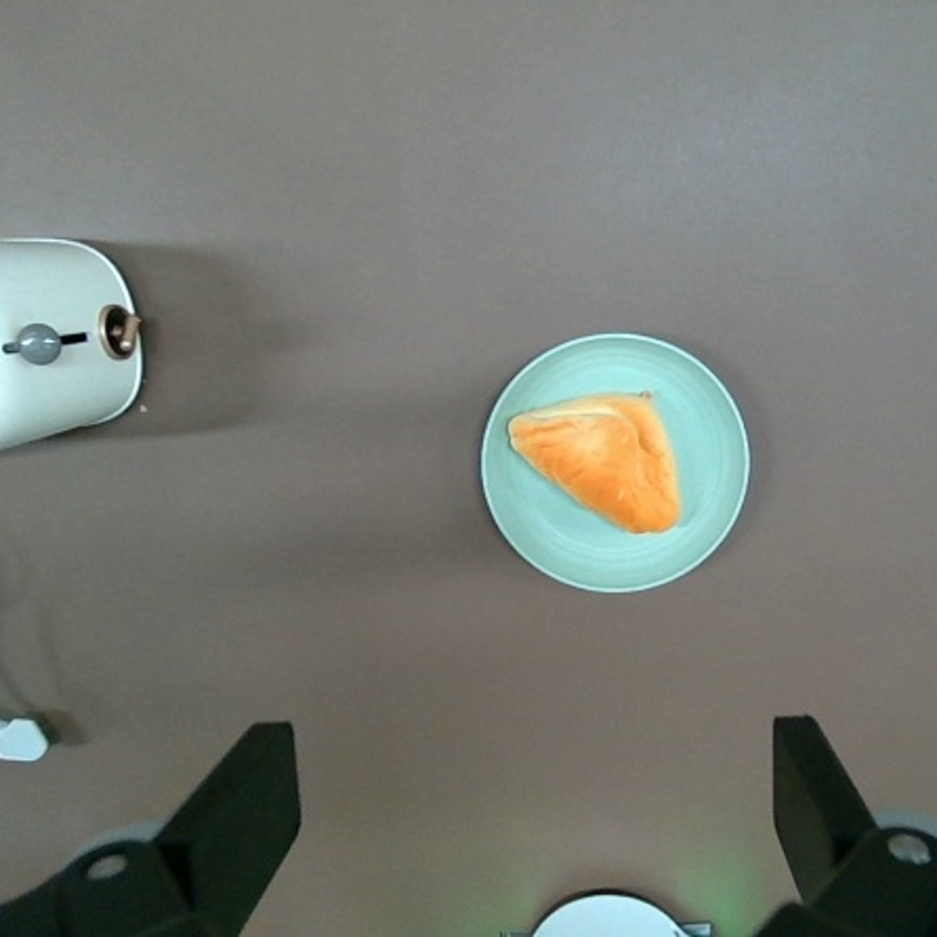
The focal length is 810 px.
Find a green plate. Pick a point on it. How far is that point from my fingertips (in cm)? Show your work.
Where the fingertips would meet: pixel (542, 712), depth ≈ 15.5 cm
Green plate: pixel (580, 549), depth ≈ 63.1 cm
Ahead = object depth - fingertip depth = 63.1 - 15.5 = 47.6 cm
Right of the fingertips ≈ 0.0 cm
Down from the fingertips ≈ 3.6 cm
Distance = √(ahead² + right² + down²) = √(47.6² + 0.0² + 3.6²) = 47.7 cm
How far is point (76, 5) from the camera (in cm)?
56.7
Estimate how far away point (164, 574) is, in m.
0.65
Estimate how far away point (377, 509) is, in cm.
64.0
